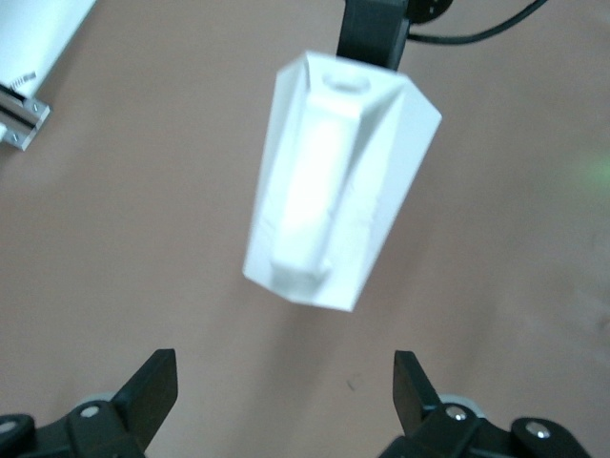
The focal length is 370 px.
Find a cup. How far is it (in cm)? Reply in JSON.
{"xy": [334, 181], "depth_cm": 19.9}
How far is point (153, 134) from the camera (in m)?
0.612
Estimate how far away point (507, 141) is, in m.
0.656
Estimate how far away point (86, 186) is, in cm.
59.6
